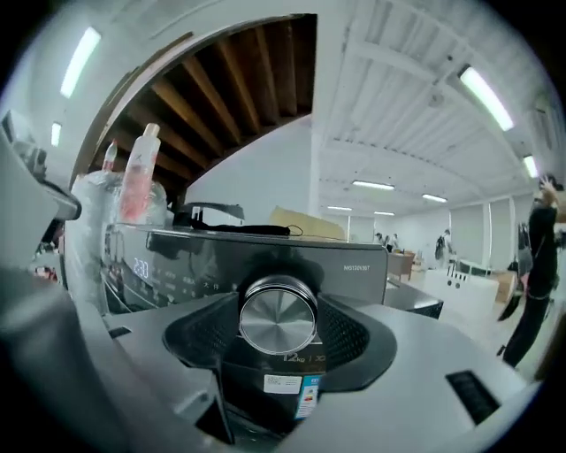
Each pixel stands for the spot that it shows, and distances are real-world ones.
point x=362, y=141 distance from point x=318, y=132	0.93m
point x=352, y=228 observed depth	5.75m
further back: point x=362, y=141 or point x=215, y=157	point x=362, y=141
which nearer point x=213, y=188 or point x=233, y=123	point x=233, y=123
